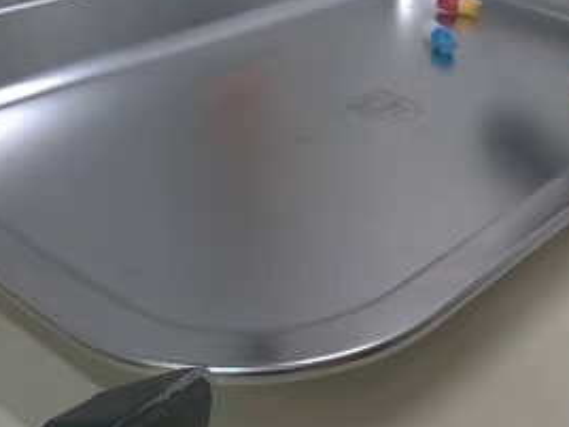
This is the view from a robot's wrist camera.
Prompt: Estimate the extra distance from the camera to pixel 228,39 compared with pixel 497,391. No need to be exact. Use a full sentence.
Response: The depth of pixel 228,39 exceeds that of pixel 497,391 by 179mm.

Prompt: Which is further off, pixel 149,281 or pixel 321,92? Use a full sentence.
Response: When pixel 149,281 and pixel 321,92 are compared by camera distance, the farther is pixel 321,92.

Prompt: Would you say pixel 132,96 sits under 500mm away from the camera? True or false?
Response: true

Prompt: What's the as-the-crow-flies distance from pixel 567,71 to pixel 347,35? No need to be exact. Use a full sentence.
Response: Pixel 567,71 and pixel 347,35 are 88mm apart.

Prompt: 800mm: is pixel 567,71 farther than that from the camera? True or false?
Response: false

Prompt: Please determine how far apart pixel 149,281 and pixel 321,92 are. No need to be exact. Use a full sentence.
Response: The distance of pixel 149,281 from pixel 321,92 is about 118mm.

